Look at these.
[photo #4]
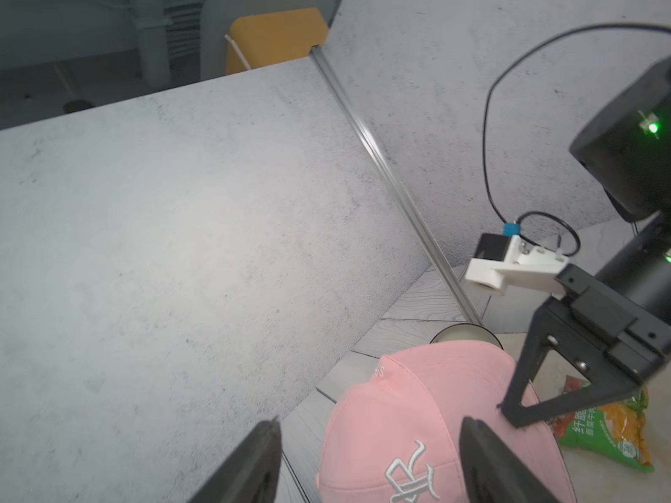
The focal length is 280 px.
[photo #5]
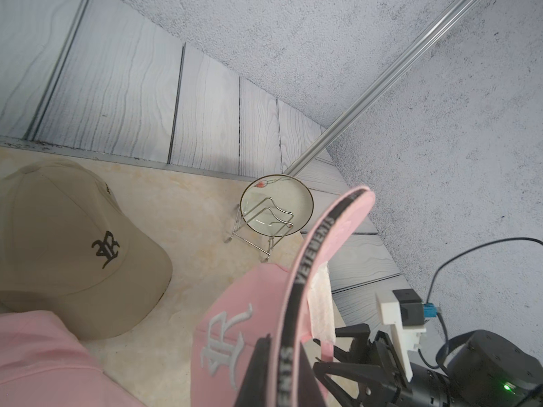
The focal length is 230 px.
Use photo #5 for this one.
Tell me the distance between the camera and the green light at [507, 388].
Approximately 209 millimeters.

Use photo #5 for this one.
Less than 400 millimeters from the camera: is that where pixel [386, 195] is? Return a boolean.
False

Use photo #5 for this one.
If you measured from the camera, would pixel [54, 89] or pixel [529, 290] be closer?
Pixel [54, 89] is closest.

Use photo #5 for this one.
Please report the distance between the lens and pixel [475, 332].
I'd say 243 millimeters.

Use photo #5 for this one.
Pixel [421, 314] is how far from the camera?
Estimated at 242 millimeters.

